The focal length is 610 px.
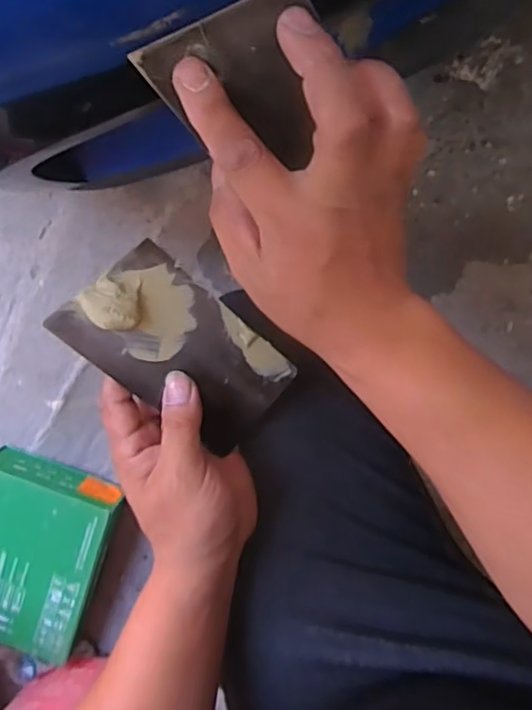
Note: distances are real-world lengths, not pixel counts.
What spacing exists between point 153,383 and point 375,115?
0.192 metres

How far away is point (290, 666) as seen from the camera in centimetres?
40.1

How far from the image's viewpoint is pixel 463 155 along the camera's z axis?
25.57 inches

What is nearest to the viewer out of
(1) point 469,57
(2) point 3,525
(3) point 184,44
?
(3) point 184,44

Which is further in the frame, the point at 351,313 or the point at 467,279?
the point at 467,279

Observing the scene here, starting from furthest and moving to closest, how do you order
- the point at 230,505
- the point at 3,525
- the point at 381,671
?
the point at 3,525
the point at 381,671
the point at 230,505

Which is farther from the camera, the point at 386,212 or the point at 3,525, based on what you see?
the point at 3,525

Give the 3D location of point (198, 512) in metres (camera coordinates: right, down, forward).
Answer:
(-0.036, 0.084, 0.337)

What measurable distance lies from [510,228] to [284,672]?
49.0 centimetres

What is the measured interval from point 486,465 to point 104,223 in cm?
57.5

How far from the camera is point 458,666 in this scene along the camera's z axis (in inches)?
14.77

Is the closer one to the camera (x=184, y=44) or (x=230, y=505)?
(x=184, y=44)

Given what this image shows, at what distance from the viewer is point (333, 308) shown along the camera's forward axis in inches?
10.99

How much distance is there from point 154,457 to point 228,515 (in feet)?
0.174

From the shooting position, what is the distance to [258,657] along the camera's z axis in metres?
0.406

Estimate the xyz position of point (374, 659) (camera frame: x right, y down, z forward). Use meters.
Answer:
(0.066, 0.183, 0.387)

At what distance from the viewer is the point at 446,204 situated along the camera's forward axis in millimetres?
663

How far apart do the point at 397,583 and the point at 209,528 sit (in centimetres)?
13.3

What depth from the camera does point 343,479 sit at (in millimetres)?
409

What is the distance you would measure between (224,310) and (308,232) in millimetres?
111

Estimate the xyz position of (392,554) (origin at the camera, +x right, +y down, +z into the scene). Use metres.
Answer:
(0.080, 0.125, 0.398)

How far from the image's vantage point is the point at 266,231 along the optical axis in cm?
26.8

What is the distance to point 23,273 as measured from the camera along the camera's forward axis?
0.776m
